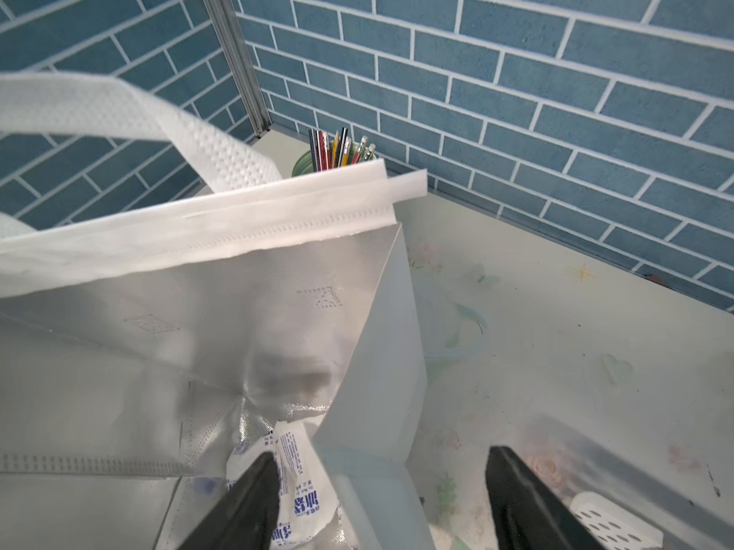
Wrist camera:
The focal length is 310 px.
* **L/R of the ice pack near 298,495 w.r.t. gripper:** left
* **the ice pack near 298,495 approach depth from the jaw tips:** 4.8 in
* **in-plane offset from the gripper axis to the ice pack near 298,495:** left by 3.1 in, down by 8.7 in
